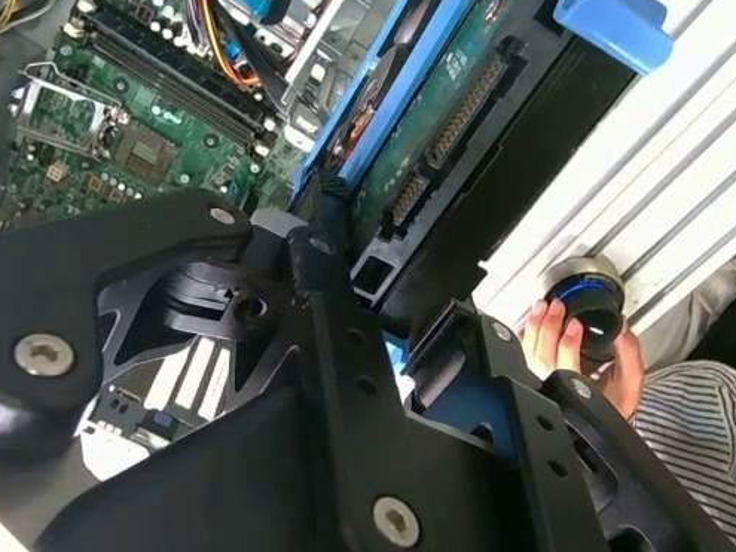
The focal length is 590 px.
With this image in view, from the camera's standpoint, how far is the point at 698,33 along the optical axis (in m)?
0.411

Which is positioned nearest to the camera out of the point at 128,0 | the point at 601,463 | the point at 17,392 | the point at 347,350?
the point at 17,392

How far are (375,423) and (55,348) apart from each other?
4.0 centimetres

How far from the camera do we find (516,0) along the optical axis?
11.0 centimetres

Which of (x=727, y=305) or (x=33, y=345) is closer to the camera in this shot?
(x=33, y=345)

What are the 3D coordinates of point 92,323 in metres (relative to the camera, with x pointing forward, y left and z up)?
(0.072, 0.035, -0.006)

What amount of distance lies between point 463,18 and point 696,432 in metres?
0.845

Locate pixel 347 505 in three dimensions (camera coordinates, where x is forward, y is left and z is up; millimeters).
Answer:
(62, 2, -24)

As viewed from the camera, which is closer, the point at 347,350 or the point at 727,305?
the point at 347,350

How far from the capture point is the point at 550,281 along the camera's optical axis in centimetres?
51.1

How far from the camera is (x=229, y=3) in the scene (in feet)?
1.150

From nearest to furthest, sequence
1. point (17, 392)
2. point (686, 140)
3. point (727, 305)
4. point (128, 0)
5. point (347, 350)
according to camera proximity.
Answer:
point (17, 392)
point (347, 350)
point (128, 0)
point (686, 140)
point (727, 305)

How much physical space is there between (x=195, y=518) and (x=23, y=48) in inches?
17.65

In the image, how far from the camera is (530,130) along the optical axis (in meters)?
0.117

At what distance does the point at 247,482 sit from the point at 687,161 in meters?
0.484

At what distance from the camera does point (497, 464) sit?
8.9 centimetres

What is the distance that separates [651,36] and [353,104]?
10.5cm

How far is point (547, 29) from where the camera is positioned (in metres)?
0.108

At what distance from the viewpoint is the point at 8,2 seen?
0.366 metres

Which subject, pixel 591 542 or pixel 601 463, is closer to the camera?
pixel 591 542

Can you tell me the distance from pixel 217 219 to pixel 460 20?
0.071 m

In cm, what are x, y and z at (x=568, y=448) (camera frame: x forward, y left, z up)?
(9.1, -3.0, -2.6)

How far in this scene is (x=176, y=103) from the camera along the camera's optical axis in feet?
1.378
